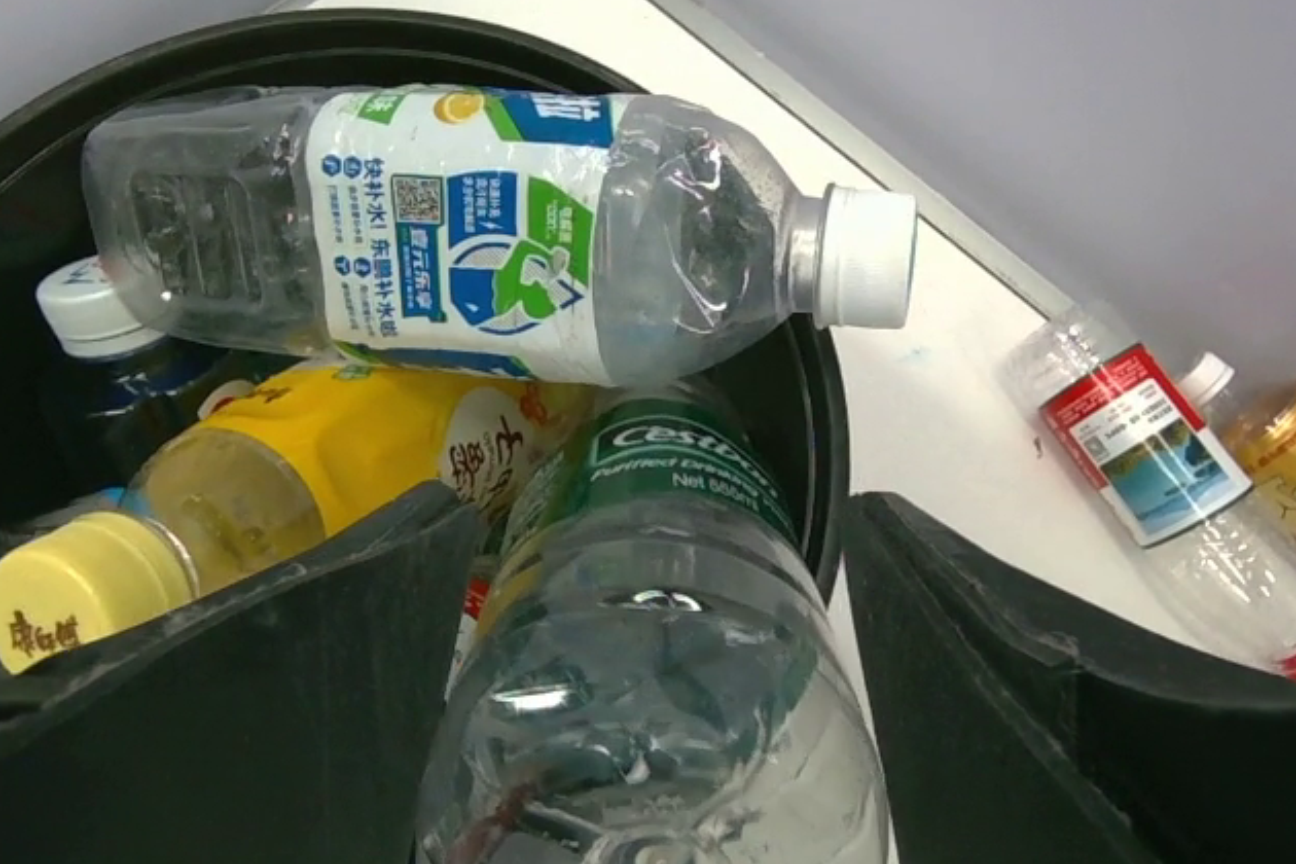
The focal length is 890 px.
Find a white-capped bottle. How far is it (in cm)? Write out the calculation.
Location: (463, 241)
Edge pixels: (489, 373), (503, 91)
Apparent size = √((503 − 489)² + (373 − 91)²) = 282 px
Actual size ≈ 6.0 cm
Depth = focal length × actual size ÷ apparent size = 890 × 6.0 ÷ 282 = 18.9 cm
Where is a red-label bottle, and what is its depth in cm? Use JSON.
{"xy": [1142, 447], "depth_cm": 44.4}
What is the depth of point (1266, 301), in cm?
46.1
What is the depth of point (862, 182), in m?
0.557
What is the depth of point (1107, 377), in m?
0.453
